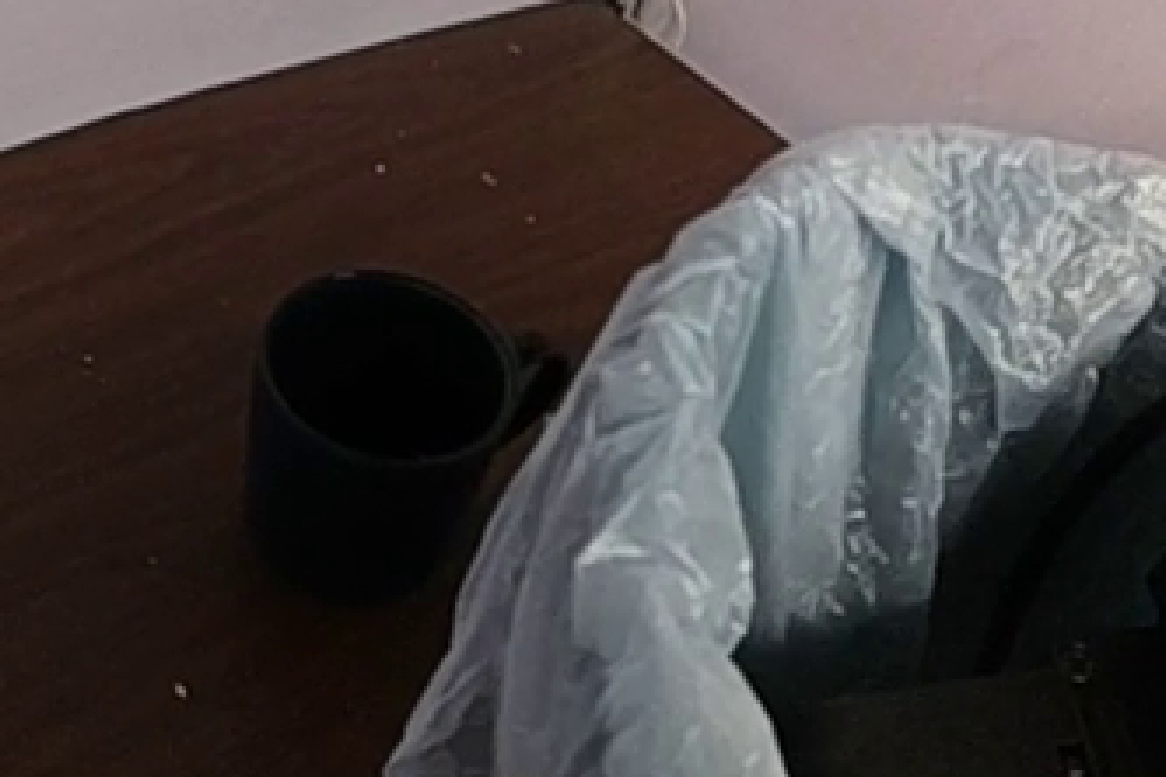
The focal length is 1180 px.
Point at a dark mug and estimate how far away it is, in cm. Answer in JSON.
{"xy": [386, 386], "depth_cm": 44.0}
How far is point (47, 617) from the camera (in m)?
0.362
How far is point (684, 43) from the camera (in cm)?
86.9
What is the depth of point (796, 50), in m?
0.810
